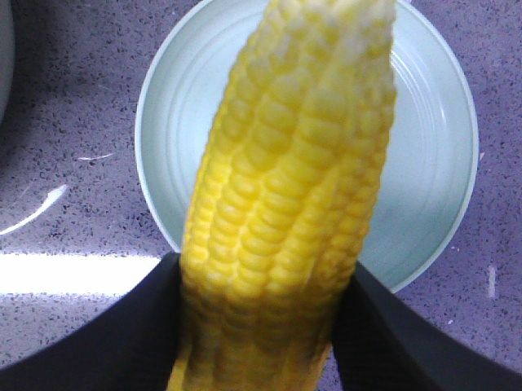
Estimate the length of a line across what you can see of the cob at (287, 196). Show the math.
True span ≈ 4.2 cm
Edge pixels: (197, 175), (371, 217)
Span in the image = √((371 − 197)² + (217 − 175)²) = 179 px
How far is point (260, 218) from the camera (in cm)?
8.6
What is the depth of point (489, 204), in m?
0.273
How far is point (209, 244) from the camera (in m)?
0.094
